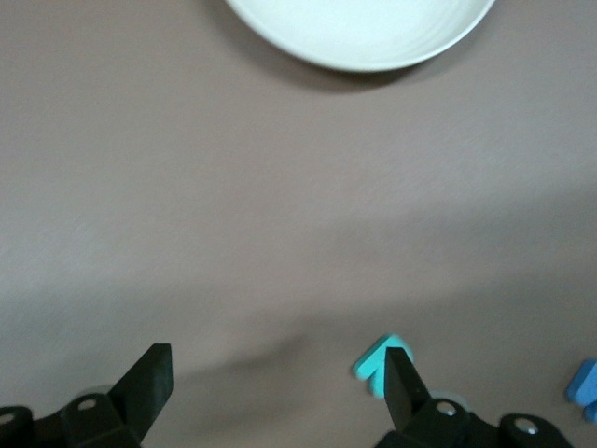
- delta to the cream-white plate at (342, 35) (gripper frame) (cm): right by 4, up by 18, forward by 9
